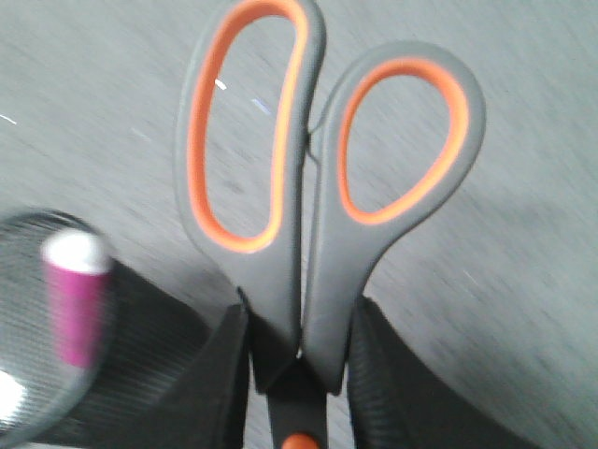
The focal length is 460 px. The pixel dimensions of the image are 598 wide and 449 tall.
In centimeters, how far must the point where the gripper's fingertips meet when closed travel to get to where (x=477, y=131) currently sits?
7.2

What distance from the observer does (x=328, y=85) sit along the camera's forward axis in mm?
338

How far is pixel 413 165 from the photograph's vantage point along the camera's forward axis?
286mm

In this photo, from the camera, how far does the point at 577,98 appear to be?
0.936ft

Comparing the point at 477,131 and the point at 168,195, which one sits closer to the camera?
the point at 477,131

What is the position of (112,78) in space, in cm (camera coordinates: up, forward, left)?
(11.8, 39.9, 16.4)

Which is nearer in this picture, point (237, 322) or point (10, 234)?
point (237, 322)

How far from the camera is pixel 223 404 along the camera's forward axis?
0.072m

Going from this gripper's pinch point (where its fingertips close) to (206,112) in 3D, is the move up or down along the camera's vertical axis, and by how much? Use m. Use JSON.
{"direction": "up", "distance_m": 0.057}

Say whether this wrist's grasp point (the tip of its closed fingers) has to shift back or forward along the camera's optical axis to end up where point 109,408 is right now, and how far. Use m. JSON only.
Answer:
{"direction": "forward", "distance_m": 0.060}

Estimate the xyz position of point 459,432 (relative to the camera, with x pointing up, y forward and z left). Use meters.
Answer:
(-0.030, 0.063, -0.021)

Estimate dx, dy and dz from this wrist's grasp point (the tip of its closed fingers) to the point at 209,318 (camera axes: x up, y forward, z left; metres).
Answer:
(-0.028, 0.147, 0.054)

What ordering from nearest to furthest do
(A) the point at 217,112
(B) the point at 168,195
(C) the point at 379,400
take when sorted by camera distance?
(C) the point at 379,400 → (B) the point at 168,195 → (A) the point at 217,112

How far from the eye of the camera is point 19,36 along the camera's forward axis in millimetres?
467

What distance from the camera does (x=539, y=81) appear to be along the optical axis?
0.977ft

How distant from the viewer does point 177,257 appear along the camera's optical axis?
0.951ft

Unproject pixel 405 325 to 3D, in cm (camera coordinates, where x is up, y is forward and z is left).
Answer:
(-5.7, 23.4, -5.3)

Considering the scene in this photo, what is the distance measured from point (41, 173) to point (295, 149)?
0.307 metres

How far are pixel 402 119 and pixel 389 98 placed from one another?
0.022m

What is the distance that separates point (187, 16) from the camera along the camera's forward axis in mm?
420

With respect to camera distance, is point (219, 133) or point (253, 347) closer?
point (253, 347)

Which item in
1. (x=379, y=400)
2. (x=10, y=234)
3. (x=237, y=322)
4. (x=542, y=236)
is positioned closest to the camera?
(x=379, y=400)

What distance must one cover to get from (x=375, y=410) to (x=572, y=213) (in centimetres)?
21.4

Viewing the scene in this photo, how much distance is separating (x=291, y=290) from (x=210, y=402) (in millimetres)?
40

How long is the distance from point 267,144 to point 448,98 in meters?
0.207

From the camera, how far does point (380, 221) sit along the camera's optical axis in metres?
0.123

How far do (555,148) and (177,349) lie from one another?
0.774 feet
